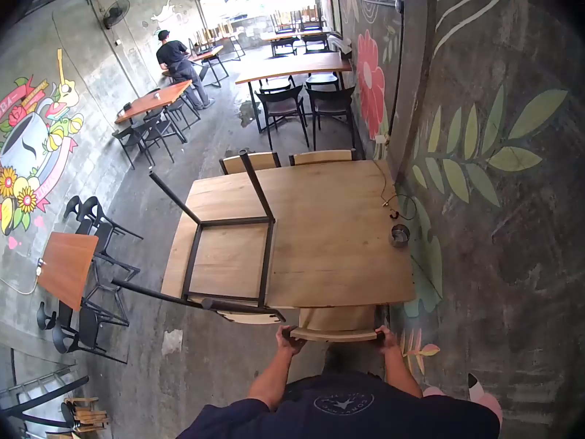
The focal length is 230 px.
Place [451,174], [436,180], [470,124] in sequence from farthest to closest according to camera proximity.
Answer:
1. [436,180]
2. [451,174]
3. [470,124]

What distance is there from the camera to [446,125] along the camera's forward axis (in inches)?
22.02

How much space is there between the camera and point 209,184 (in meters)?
1.23

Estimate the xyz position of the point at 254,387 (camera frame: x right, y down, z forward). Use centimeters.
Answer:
(-9.0, 40.2, 42.2)

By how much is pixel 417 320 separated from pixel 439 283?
28.9 cm

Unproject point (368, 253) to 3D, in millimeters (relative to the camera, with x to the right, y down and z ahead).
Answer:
(289, 128, 811)

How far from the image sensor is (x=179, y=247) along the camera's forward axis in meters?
1.00

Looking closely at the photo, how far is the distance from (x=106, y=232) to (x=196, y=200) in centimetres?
153.3

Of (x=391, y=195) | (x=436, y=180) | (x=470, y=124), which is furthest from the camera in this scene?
(x=391, y=195)

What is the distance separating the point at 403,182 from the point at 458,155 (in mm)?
505

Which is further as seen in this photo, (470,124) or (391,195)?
(391,195)

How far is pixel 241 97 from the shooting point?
3.51 m

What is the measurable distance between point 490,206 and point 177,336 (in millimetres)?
2064

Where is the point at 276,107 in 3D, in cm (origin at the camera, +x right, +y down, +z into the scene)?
(-16.5, -113.3, 208.3)

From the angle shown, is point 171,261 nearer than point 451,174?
No

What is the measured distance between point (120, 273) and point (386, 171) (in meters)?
2.53

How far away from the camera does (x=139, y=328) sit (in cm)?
154.4

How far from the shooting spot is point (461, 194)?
52.7 cm

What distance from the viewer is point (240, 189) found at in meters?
1.15

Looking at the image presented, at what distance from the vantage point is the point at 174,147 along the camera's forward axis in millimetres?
2836

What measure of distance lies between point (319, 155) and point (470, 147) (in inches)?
31.05

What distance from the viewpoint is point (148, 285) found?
1727 mm

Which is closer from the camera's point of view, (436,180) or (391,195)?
(436,180)
